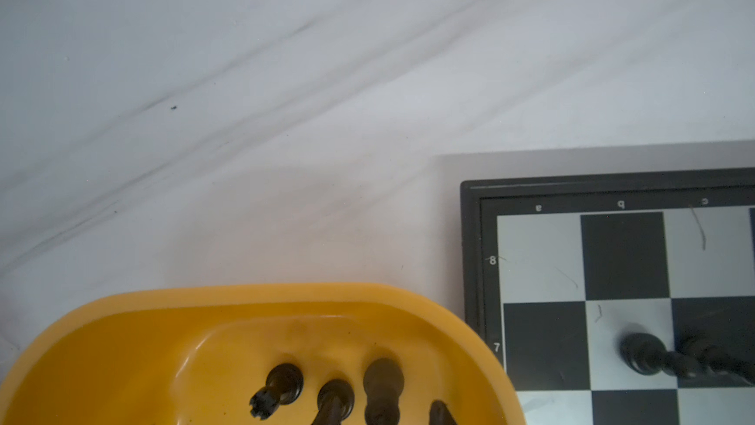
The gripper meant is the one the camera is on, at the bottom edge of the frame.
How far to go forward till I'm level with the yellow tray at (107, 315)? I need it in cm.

1.1cm

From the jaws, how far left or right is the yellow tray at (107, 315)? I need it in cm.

left by 8.3cm

